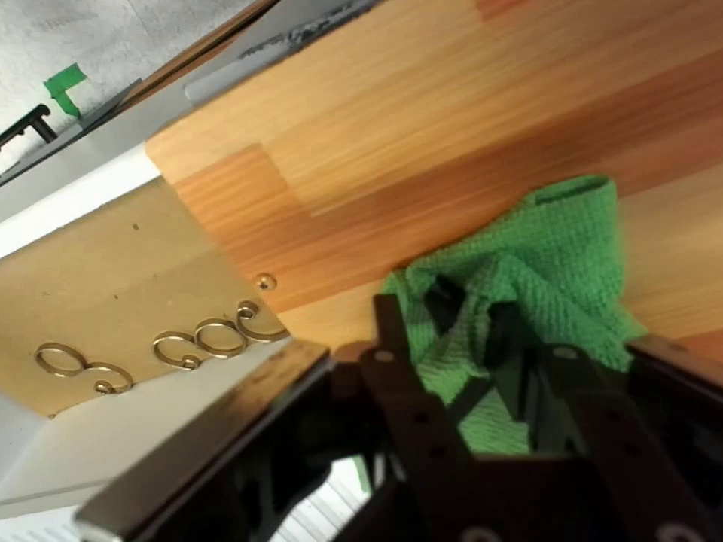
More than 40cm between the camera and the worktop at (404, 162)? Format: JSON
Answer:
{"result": false}
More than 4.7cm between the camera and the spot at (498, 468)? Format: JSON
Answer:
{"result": true}
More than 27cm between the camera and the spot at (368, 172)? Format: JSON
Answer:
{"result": false}
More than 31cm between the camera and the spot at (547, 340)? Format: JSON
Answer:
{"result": false}
